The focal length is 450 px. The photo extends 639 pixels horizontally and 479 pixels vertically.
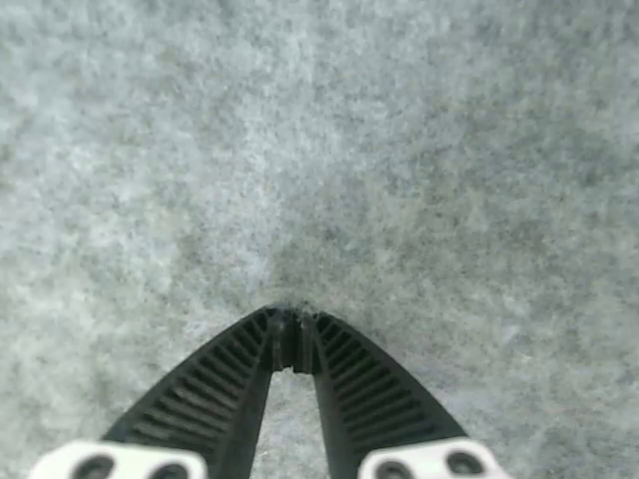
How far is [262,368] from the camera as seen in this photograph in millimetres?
106

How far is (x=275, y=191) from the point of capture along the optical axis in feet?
0.419

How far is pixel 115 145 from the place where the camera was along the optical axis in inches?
4.93

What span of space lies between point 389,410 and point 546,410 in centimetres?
7.9

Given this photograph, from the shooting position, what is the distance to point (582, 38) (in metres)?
0.133

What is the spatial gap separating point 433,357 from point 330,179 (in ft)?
0.205

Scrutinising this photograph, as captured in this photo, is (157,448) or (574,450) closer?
(157,448)

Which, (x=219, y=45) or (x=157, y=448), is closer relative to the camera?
(x=157, y=448)

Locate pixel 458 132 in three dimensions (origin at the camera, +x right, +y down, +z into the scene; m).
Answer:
(0.041, -0.029, 0.129)

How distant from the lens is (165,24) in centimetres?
12.7

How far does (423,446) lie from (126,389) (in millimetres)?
93

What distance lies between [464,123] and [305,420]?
98 millimetres

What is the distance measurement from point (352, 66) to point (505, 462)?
0.130 metres

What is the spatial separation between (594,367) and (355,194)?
0.091m

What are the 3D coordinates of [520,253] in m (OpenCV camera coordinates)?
(0.061, 0.006, 0.134)

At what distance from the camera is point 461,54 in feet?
0.417

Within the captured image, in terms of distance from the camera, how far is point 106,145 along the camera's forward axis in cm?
12.5

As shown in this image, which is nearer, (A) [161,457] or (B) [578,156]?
(A) [161,457]

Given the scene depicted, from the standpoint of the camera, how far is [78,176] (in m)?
0.126

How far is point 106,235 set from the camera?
0.129m

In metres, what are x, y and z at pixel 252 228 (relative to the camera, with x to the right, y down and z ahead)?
(-0.018, -0.002, 0.129)
